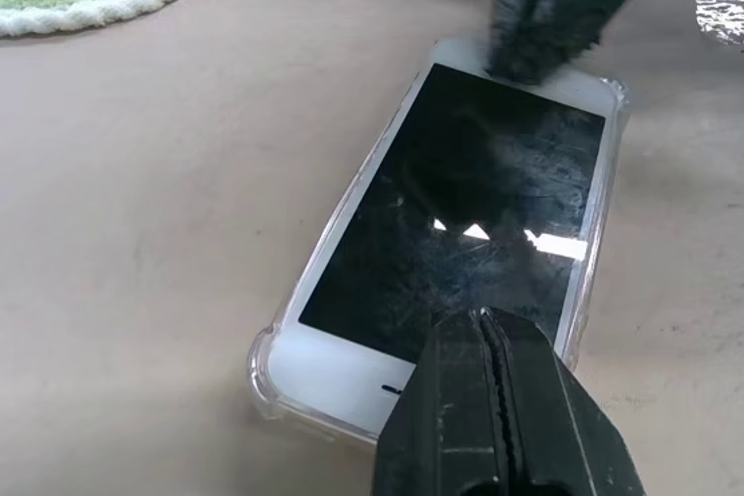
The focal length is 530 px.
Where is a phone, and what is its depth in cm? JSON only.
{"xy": [474, 205], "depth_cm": 12.2}
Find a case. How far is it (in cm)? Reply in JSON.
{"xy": [277, 408], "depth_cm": 9.9}
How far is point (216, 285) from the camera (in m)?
0.115
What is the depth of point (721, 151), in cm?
13.2
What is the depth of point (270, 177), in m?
0.130
